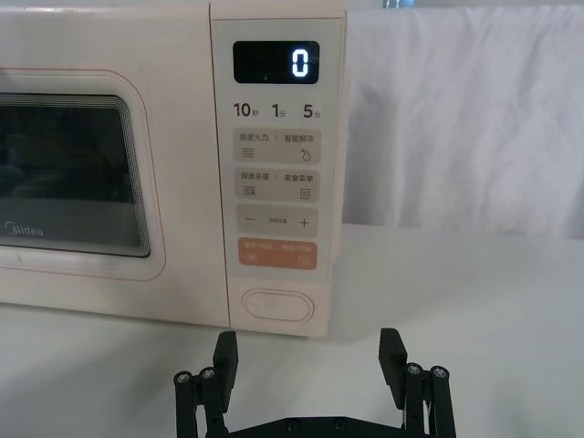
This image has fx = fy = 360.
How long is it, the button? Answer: 0.058 m
